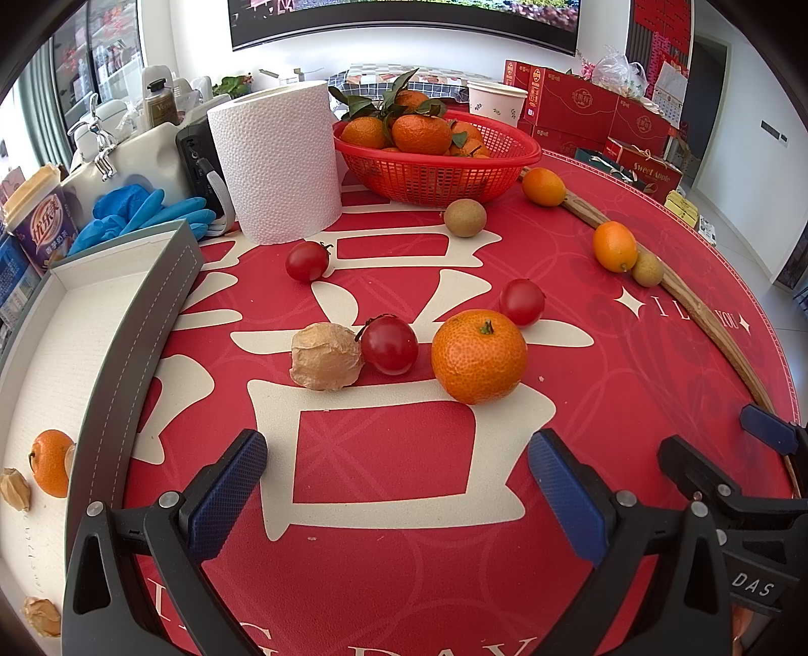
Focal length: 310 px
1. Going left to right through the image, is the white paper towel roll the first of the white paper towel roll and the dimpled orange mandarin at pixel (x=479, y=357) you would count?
yes
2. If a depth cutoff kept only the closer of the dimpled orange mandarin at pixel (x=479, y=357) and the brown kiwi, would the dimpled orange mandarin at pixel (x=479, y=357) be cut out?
no
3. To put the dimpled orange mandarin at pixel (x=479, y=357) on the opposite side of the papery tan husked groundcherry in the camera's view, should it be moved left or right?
left
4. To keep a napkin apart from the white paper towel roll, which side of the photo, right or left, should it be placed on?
right
